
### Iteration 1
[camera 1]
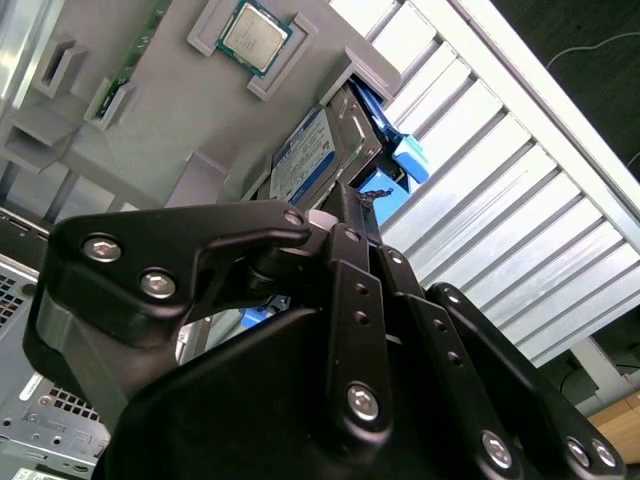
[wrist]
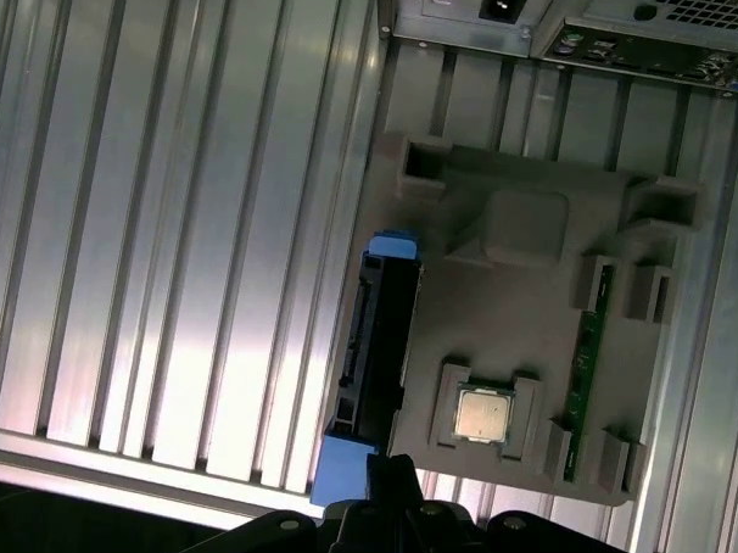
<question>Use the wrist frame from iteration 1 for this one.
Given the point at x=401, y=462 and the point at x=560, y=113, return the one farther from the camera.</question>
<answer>The point at x=560, y=113.</answer>

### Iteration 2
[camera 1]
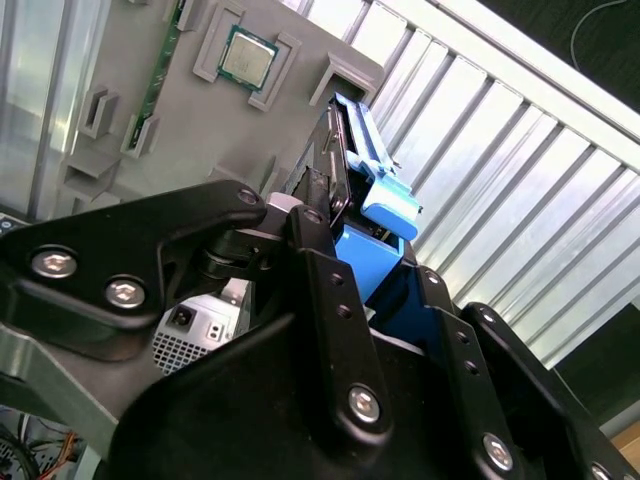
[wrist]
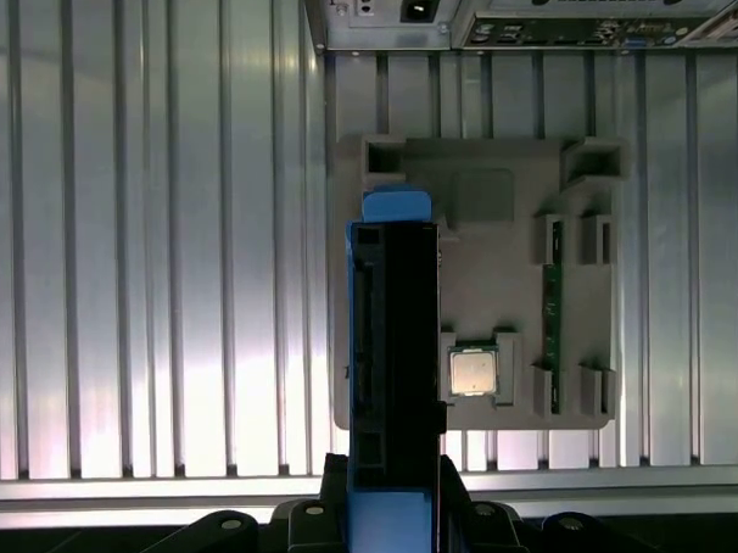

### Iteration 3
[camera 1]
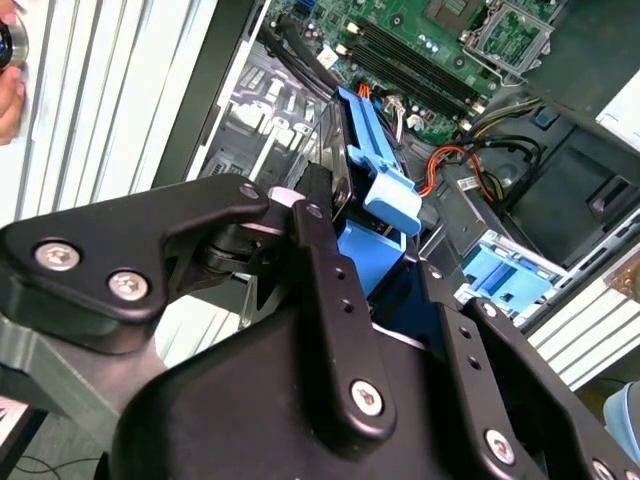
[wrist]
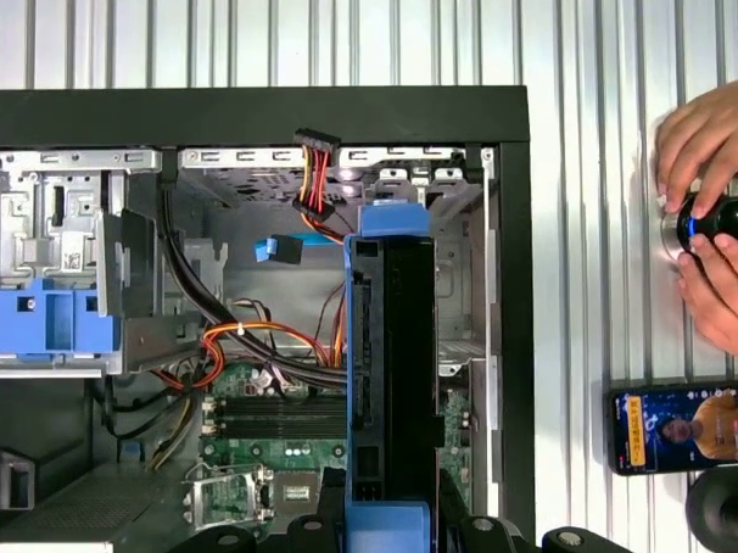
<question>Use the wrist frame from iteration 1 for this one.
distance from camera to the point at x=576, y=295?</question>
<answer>Approx. 31.7 centimeters.</answer>
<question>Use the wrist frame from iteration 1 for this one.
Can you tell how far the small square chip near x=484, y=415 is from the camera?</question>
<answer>Approx. 30.7 centimeters.</answer>
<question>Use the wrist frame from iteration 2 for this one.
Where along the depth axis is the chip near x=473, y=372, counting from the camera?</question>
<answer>Approx. 34.6 centimeters.</answer>
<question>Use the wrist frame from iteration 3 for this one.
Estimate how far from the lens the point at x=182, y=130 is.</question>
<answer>Approx. 29.0 centimeters.</answer>
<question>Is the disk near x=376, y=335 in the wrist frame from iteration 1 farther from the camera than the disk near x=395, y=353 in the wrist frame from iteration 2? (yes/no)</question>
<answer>Yes.</answer>
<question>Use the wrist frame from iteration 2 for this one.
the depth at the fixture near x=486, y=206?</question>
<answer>Approx. 35.7 centimeters.</answer>
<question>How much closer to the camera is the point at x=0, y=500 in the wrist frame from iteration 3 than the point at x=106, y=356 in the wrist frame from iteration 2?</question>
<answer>6.7 centimeters.</answer>
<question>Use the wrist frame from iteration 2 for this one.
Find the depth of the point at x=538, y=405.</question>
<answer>Approx. 34.7 centimeters.</answer>
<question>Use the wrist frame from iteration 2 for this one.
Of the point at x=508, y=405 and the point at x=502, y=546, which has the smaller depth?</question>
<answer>The point at x=502, y=546.</answer>
